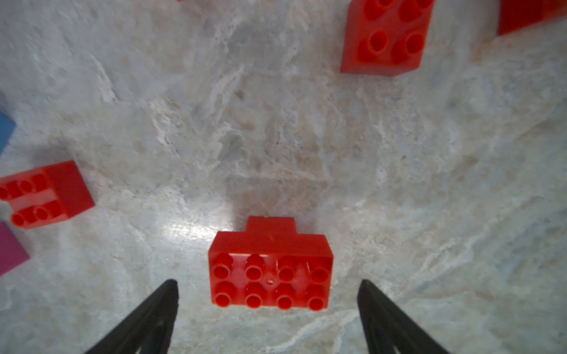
Input: How far ahead of your fingertips is the red lego brick @ 270,266, counting only the way the gripper faces?
Output: About 0.009 metres
Input: Looking through the gripper camera, what's the vertical distance between the gripper's aim line and the red lego brick @ 270,266?
Output: Up by 0.006 metres
